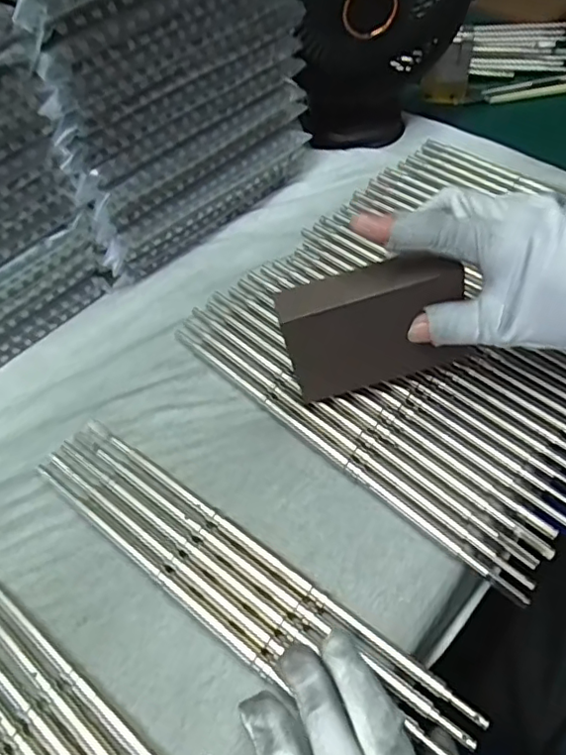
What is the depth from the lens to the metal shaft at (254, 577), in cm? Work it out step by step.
Opposite edges: (67, 441), (463, 741)
True size across the line of sight ≈ 26.0 cm
Size in the image = √((463 − 67)² + (741 − 441)²) = 497 px
Focal length ≈ 590 px
Distance = focal length × true size / size in the image = 590 × 26.0 / 497 = 30.9 cm
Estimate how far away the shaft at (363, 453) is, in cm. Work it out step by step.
Opposite edges: (186, 321), (533, 590)
True size across the line of sight ≈ 25.6 cm
Size in the image = √((533 − 186)² + (590 − 321)²) = 439 px
Distance = focal length × true size / size in the image = 590 × 25.6 / 439 = 34.4 cm
